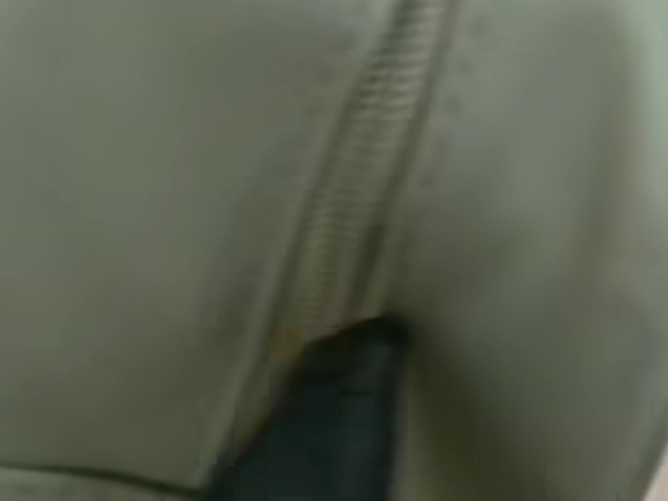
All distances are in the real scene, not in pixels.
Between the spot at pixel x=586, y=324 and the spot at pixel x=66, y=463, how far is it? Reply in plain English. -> Going straight from the spot at pixel x=66, y=463 to the spot at pixel x=586, y=324 covers 7.0 cm.
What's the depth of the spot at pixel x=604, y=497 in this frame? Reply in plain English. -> In camera coordinates, the spot at pixel x=604, y=497 has a depth of 8.9 cm.
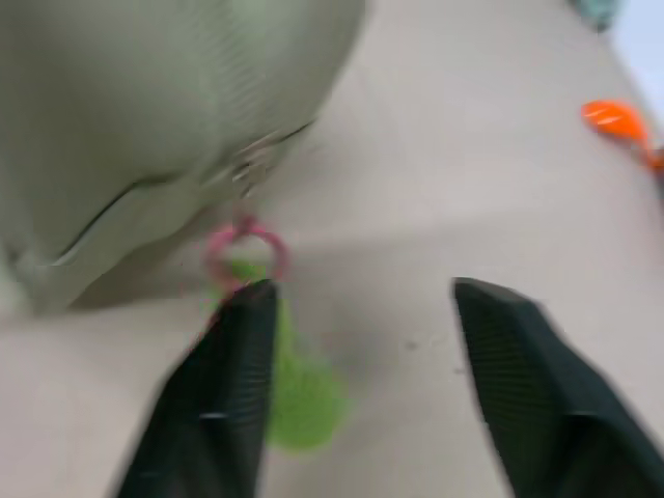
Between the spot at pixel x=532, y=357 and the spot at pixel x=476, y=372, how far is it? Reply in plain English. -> Going straight from the spot at pixel x=476, y=372 to the spot at pixel x=532, y=357 covers 2.3 cm.
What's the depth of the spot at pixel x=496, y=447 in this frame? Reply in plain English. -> In camera coordinates, the spot at pixel x=496, y=447 has a depth of 7.7 cm.
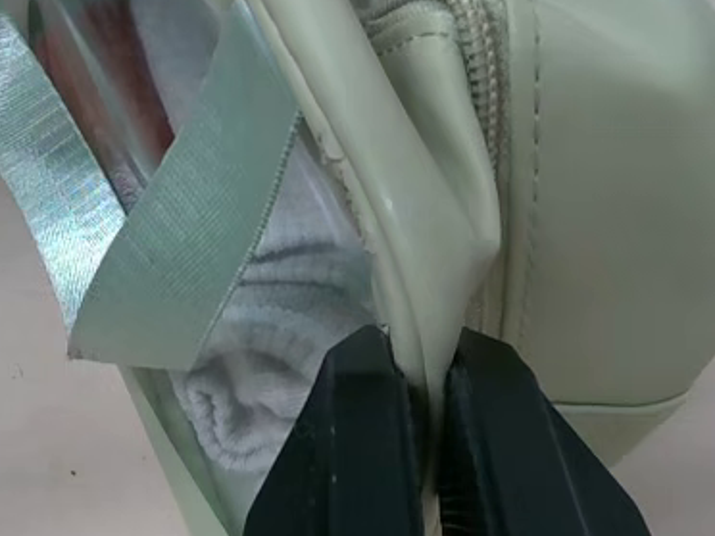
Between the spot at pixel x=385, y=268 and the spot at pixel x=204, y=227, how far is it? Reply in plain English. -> Going straight from the spot at pixel x=204, y=227 to the spot at pixel x=385, y=268 covers 3.6 cm.
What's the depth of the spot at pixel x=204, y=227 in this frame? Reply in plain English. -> In camera coordinates, the spot at pixel x=204, y=227 has a depth of 10.5 cm.
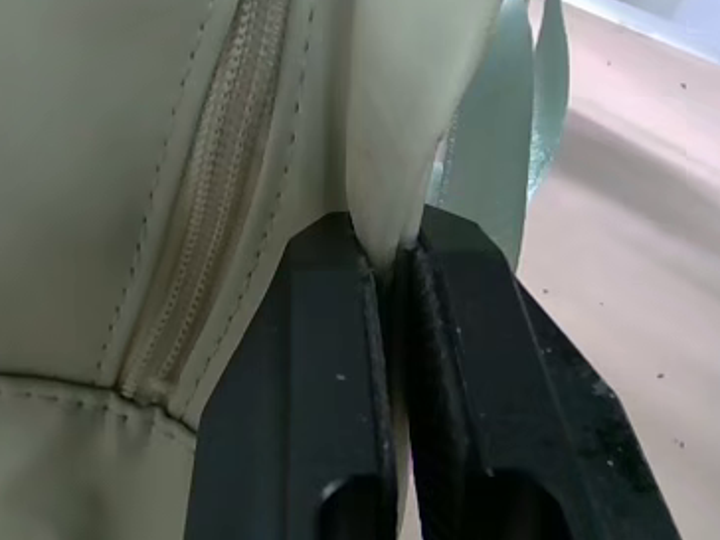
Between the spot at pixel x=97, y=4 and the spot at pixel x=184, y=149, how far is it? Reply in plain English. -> Going straight from the spot at pixel x=184, y=149 to the spot at pixel x=97, y=4 covers 2.2 cm.
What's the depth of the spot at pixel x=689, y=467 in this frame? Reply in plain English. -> In camera coordinates, the spot at pixel x=689, y=467 has a depth of 26.4 cm.
